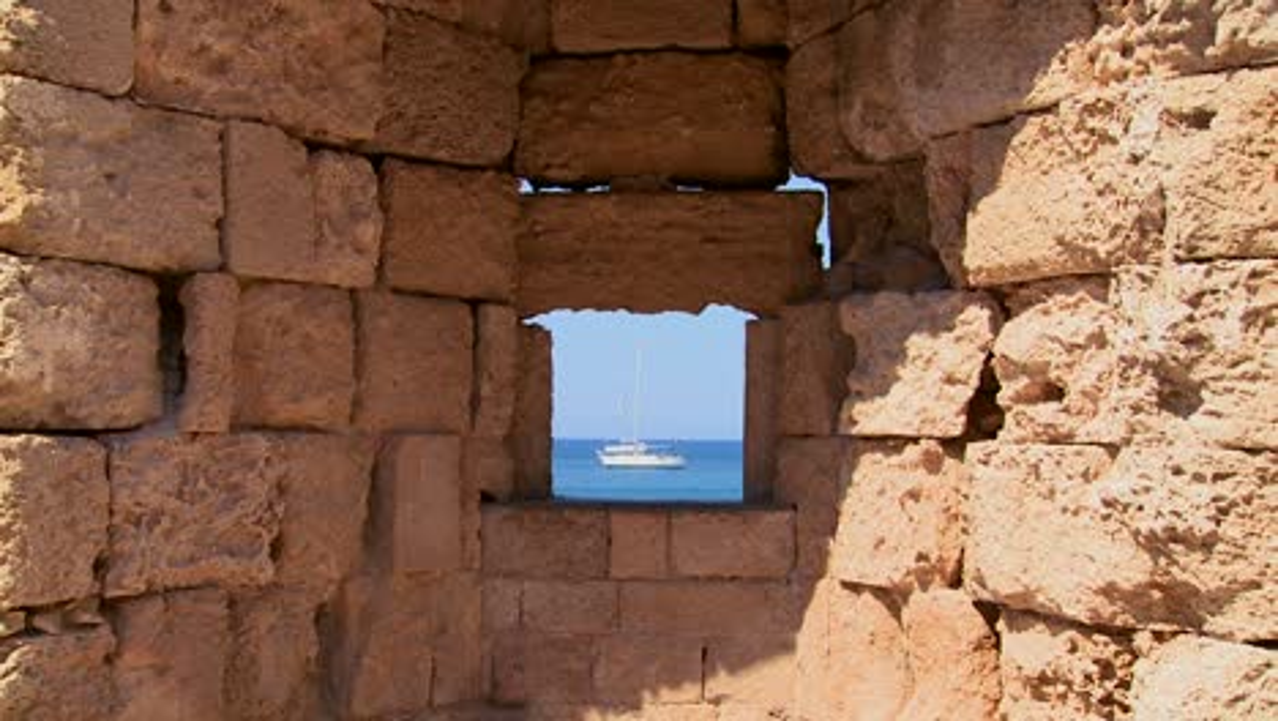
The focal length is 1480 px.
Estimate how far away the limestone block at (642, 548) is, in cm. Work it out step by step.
Edges: (638, 510), (638, 578)
Real span ≈ 27.3 cm
Span in the image = 578 - 510 = 68 px
Distance = focal length * real span / span in the image = 1480 * 27.3 / 68 = 594.2 cm
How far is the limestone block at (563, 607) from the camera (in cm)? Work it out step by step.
Edges: (520, 607), (617, 607)
Real span ≈ 39.3 cm
Span in the image = 617 - 520 = 97 px
Distance = focal length * real span / span in the image = 1480 * 39.3 / 97 = 599.6 cm
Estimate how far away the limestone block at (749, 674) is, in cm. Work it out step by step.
Edges: (703, 670), (794, 670)
Real span ≈ 36.6 cm
Span in the image = 794 - 703 = 91 px
Distance = focal length * real span / span in the image = 1480 * 36.6 / 91 = 595.3 cm
